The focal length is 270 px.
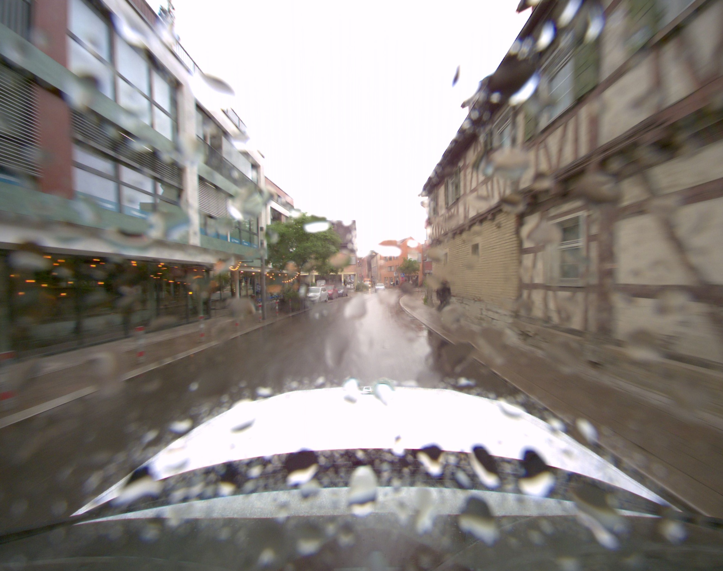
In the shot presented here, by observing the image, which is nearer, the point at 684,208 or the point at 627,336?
the point at 684,208

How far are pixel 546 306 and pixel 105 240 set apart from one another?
10.8 m

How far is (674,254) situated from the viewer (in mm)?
3349

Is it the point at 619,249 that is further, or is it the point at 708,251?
the point at 619,249

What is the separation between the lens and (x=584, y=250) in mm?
4795

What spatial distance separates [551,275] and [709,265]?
9.04ft

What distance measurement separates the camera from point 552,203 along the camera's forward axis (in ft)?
18.4

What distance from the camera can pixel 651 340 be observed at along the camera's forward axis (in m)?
3.62

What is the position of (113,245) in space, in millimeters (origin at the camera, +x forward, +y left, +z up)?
(7159, 6704, 993)

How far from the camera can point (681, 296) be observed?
3280 millimetres

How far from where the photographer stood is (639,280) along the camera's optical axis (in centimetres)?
379

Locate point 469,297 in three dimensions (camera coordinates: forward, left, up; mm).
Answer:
(10031, -3799, -478)

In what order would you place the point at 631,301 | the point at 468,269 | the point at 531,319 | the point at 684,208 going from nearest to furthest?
the point at 684,208 < the point at 631,301 < the point at 531,319 < the point at 468,269

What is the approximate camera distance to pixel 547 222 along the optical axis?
18.8 ft

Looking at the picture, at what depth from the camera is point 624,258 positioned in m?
3.98

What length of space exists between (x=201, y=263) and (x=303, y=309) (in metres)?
7.77

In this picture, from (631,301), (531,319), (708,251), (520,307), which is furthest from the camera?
(520,307)

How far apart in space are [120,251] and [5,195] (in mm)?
2612

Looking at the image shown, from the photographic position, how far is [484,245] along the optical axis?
866 centimetres

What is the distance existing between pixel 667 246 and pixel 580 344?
1.95 m

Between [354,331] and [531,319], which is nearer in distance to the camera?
[531,319]

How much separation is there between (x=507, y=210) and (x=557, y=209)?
170 centimetres

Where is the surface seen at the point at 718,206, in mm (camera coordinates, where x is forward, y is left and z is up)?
(2922, -3801, 830)
